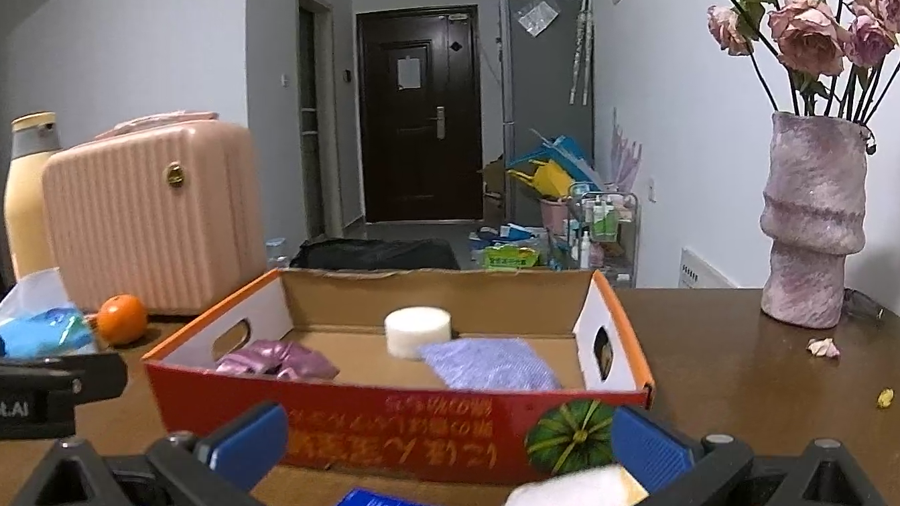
### Which of the white cylinder at x=410, y=327 and the red cardboard box is at the greater distance from the camera? Use a full sentence.
Of the white cylinder at x=410, y=327 and the red cardboard box, the camera is farther from the white cylinder.

### With the gripper opened to 0.03 metres, will the white cylinder at x=410, y=327 fit between the fingers? Write 1 for yes and 0 for no.
0

### Can you estimate how far the white cylinder at x=410, y=327 is from the red cardboard box at x=388, y=415? Use a full sentence.
From the red cardboard box at x=388, y=415 to the white cylinder at x=410, y=327 it is 0.177 metres.

